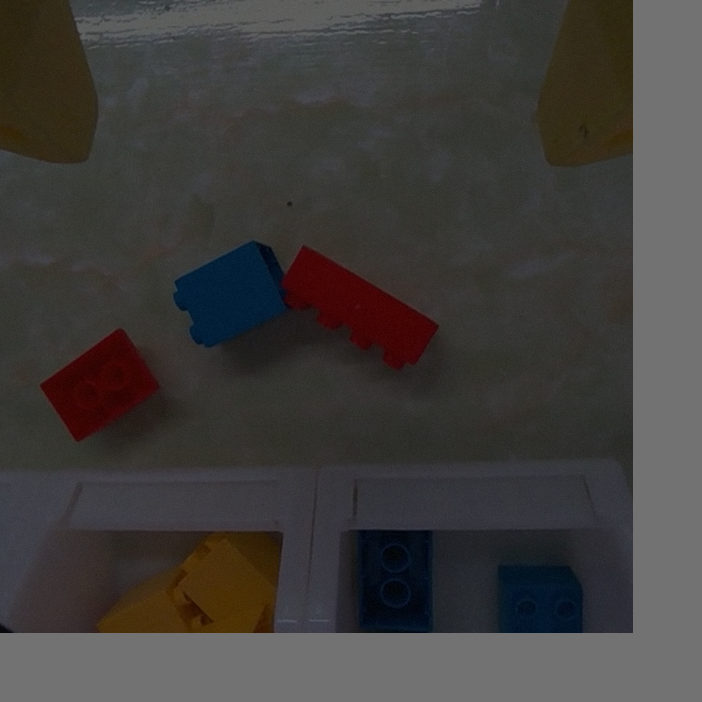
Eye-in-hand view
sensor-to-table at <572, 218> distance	246 millimetres
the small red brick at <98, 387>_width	33 millimetres
